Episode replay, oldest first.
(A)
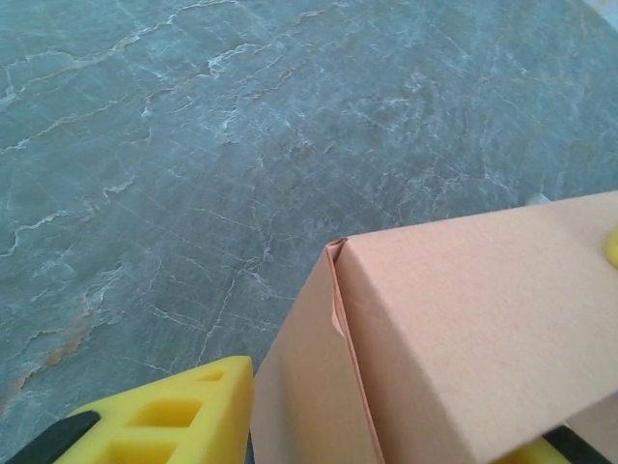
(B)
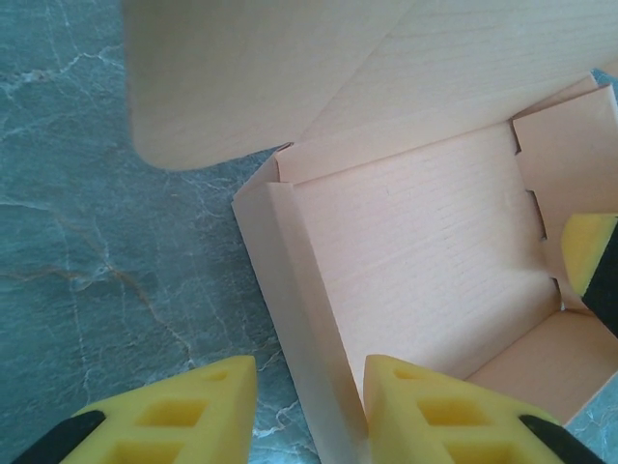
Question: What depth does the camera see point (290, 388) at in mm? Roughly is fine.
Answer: roughly 125 mm

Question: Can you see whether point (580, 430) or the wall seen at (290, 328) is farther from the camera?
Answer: point (580, 430)

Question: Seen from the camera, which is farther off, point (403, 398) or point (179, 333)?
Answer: point (179, 333)

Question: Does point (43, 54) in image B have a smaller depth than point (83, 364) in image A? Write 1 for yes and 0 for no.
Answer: 1

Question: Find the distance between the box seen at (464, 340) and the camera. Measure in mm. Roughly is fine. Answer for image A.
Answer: roughly 61 mm

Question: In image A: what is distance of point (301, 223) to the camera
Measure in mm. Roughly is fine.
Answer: roughly 185 mm

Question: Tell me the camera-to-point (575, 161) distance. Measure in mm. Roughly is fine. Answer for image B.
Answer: roughly 163 mm

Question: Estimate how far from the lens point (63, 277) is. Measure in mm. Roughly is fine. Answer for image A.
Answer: roughly 141 mm

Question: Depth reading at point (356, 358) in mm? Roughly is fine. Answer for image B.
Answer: roughly 134 mm

